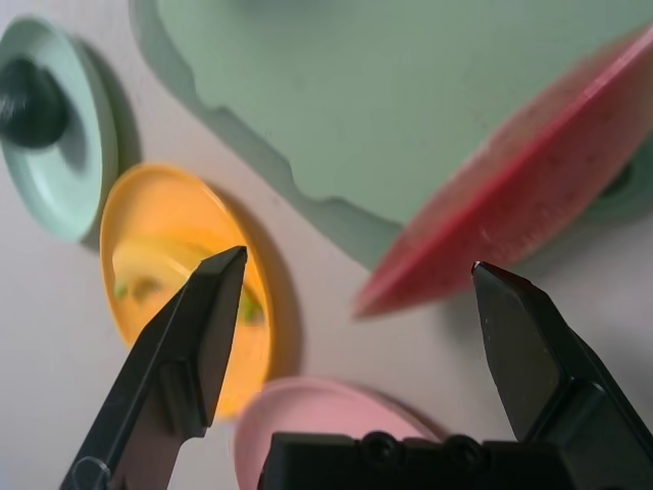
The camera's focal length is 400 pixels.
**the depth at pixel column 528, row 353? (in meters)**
0.089 metres

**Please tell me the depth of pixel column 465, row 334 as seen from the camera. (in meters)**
0.195 metres

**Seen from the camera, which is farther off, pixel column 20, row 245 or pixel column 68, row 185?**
pixel column 20, row 245

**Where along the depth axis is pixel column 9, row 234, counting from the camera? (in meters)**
0.477 metres

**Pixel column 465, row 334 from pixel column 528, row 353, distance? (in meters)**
0.110 metres

